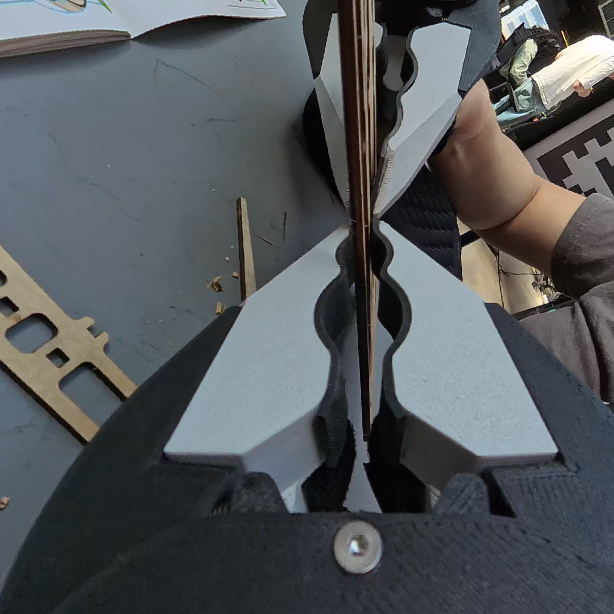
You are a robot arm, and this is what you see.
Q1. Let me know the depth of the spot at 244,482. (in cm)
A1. I'd estimate 6.6 centimeters.

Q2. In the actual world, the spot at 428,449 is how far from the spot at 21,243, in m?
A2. 0.112 meters

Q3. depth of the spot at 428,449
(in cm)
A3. It's about 6.9 centimeters away.

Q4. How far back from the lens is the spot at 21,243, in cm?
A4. Looks like 11.6 centimeters.

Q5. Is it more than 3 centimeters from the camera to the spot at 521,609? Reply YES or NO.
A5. YES

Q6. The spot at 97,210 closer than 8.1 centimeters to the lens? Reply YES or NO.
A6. NO

